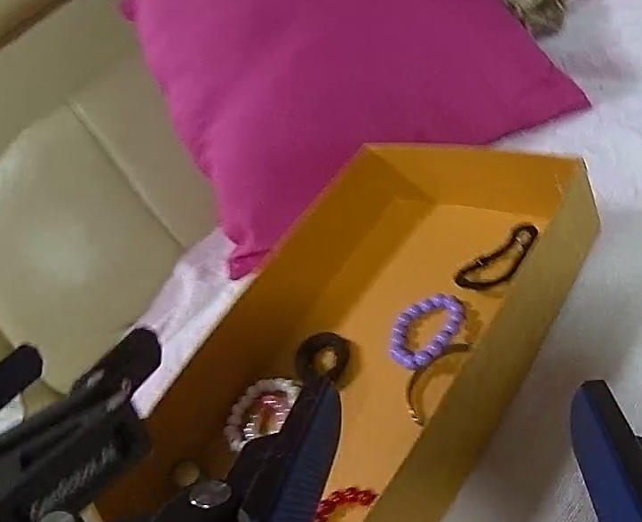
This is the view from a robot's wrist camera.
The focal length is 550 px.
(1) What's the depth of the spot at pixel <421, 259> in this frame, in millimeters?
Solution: Around 412 millimeters.
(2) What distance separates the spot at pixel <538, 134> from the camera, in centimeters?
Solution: Around 48.3 centimeters.
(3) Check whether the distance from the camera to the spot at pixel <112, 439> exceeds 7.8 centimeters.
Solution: Yes.
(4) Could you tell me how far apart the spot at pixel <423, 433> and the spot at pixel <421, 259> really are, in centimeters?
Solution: Around 19.0 centimeters.
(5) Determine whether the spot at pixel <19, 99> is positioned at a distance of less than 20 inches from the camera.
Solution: No.
